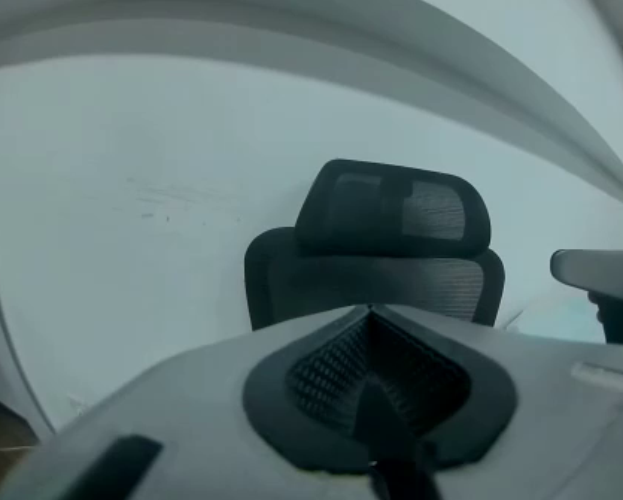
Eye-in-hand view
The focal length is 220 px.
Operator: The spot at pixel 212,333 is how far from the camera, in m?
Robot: 0.502 metres
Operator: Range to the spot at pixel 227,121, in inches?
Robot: 15.9 inches
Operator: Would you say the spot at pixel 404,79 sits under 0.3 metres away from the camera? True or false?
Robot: false
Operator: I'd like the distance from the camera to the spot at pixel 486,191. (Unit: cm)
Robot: 52.0 centimetres
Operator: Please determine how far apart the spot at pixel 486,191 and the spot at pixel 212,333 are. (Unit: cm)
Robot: 80.9 centimetres
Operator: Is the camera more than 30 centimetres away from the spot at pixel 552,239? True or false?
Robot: true
